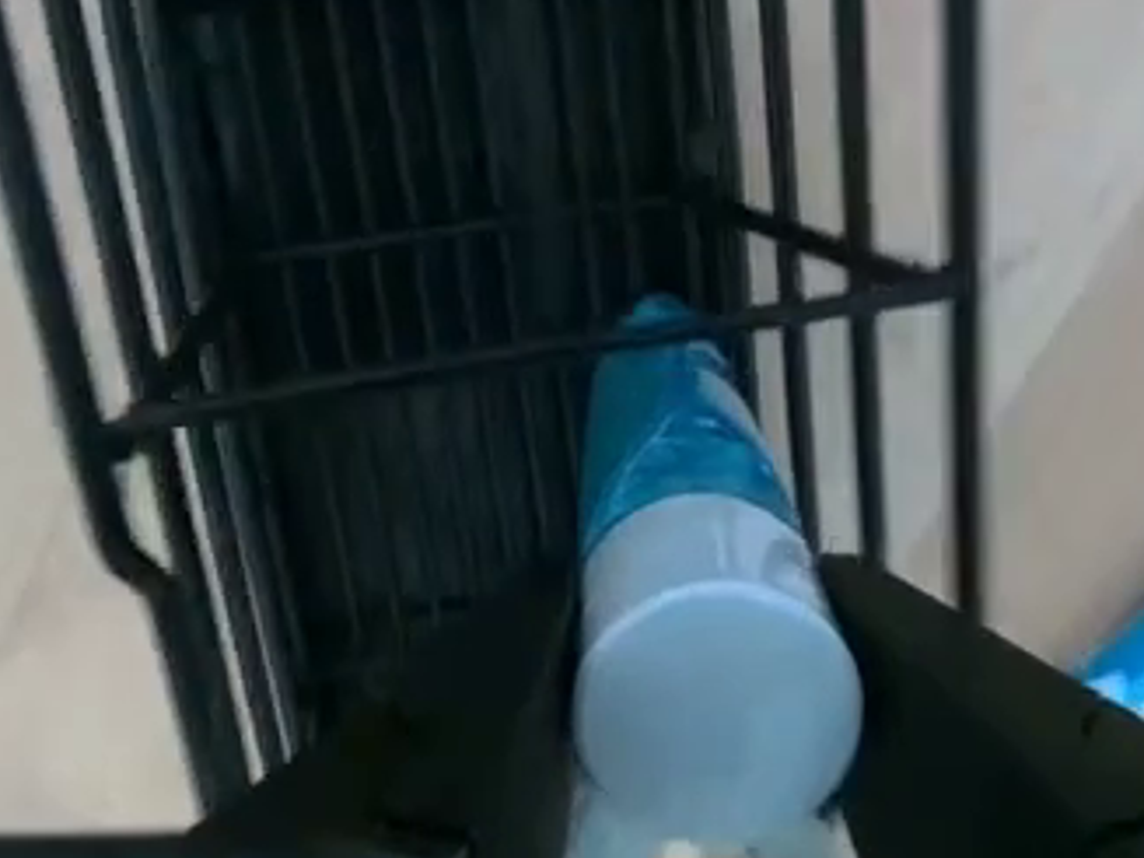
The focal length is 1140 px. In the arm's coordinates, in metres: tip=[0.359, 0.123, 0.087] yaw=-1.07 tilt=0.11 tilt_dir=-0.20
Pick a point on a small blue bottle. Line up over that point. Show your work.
Small blue bottle: pixel (690, 579)
Spot straight below the gripper: (691, 594)
Offset right in the image ≈ -0.004 m
Offset up in the image ≈ 0.012 m
Image right, in the arm's axes = (cos(yaw), sin(yaw)) = (cos(-1.07), sin(-1.07)) = (0.480, -0.877)
Image up, in the arm's axes = (-sin(yaw), cos(yaw)) = (0.877, 0.480)
Move = offset right × image right + offset up × image up = -0.004 × (0.480, -0.877) + 0.012 × (0.877, 0.480) = (0.009, 0.009) m
New position = tip + move = (0.359, 0.123) + (0.009, 0.009) = (0.368, 0.132) m
Length of the move = √(0.009² + 0.009²) = 0.013 m
Lined up before moving (within 0.02 m)? 0.013 < 0.02, so yes
